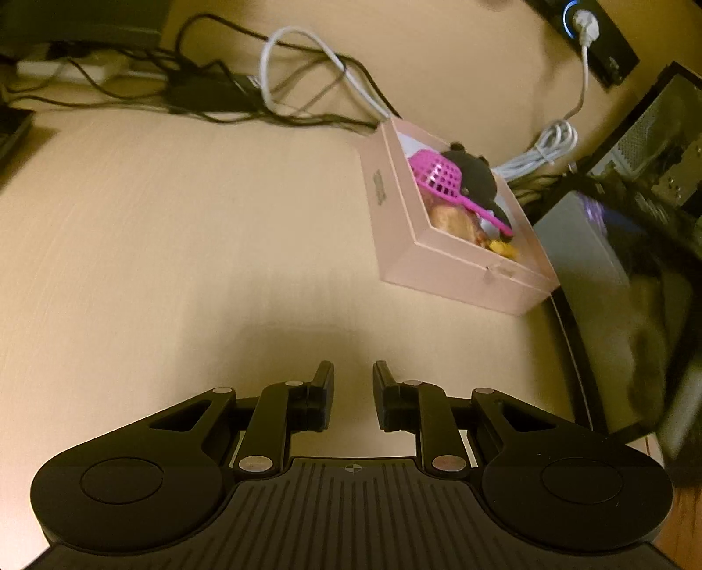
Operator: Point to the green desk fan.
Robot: I can't tell, because I don't see any green desk fan.
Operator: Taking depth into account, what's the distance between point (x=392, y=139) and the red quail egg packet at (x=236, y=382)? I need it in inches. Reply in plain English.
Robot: I can't answer that: there isn't a red quail egg packet in the photo.
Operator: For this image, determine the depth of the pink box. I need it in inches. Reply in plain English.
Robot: Approximately 10.1 inches.
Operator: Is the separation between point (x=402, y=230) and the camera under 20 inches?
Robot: yep
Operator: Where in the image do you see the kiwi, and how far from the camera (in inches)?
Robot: No kiwi in view, so I can't say.
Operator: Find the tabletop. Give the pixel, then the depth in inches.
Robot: (x=176, y=246), 8.0 inches
